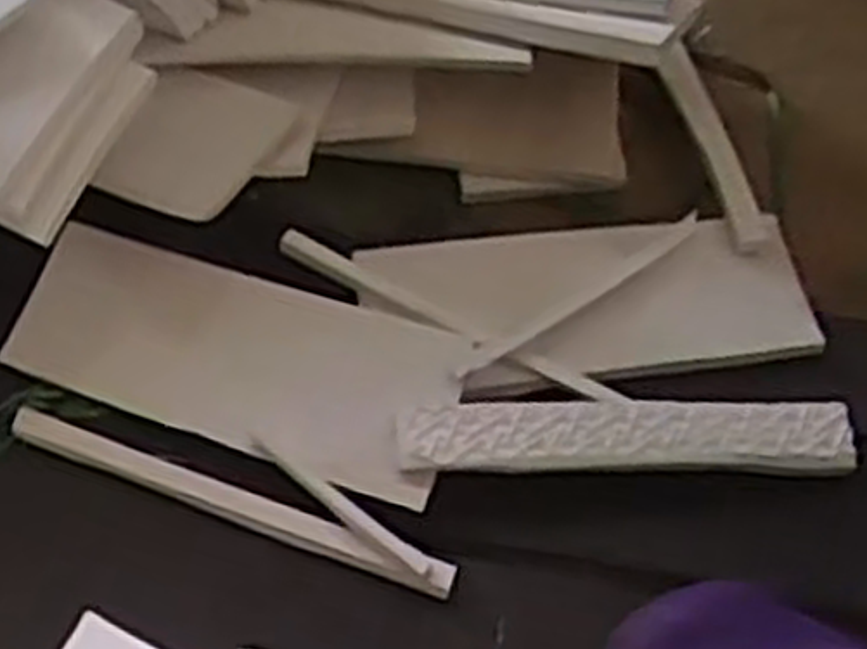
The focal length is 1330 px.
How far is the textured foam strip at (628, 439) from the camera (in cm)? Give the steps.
Endpoints: (398, 436), (855, 439)
Physical size ≈ 27.4 cm
Size in pixels = sqrt((855 - 398)^2 + (439 - 436)^2) = 457 px
Distance = focal length * physical size / size in pixels = 1330 * 27.4 / 457 = 79.7 cm
